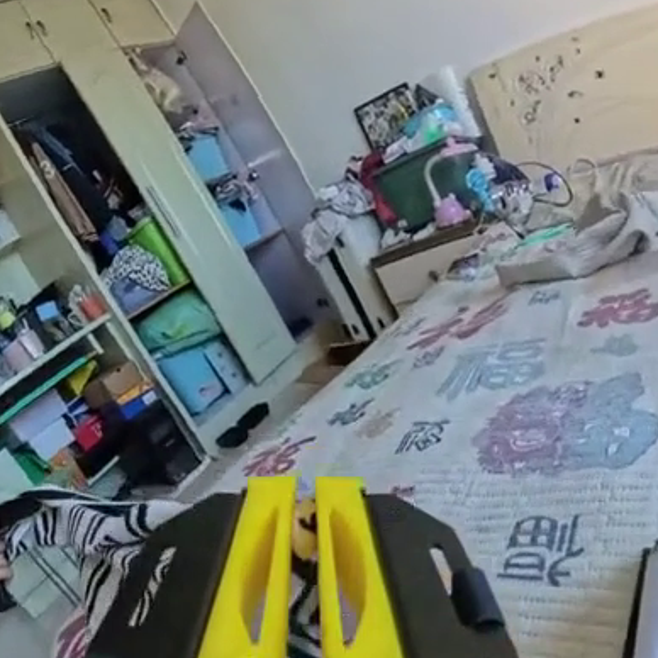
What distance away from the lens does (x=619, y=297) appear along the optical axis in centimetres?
63.3

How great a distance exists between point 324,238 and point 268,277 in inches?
32.49

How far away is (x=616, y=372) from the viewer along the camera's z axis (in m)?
0.45

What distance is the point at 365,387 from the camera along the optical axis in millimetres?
774

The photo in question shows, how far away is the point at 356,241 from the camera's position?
6.803ft

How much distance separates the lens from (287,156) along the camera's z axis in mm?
2631

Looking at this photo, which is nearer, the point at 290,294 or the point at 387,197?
the point at 387,197

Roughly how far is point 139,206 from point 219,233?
1.415 feet

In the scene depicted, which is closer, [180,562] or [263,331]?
[180,562]

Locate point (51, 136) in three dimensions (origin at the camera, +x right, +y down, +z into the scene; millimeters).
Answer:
(-1301, -1033, 2105)

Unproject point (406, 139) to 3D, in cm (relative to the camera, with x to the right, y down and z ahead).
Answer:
(31.2, -78.4, 194.9)

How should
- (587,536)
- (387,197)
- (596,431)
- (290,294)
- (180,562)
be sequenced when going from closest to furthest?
(180,562) → (587,536) → (596,431) → (387,197) → (290,294)

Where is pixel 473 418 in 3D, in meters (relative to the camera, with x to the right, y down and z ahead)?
(0.159, 0.091, 0.504)

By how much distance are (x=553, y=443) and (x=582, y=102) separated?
1796mm

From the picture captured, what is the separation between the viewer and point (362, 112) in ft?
7.54

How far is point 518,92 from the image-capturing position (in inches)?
71.54

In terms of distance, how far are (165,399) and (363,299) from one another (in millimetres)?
994

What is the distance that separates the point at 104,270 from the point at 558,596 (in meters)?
2.32

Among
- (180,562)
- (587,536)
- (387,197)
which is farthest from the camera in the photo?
(387,197)

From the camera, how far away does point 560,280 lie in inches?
31.69

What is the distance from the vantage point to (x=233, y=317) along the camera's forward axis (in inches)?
96.79

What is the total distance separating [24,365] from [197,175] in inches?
51.76

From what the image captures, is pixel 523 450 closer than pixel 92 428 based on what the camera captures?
Yes
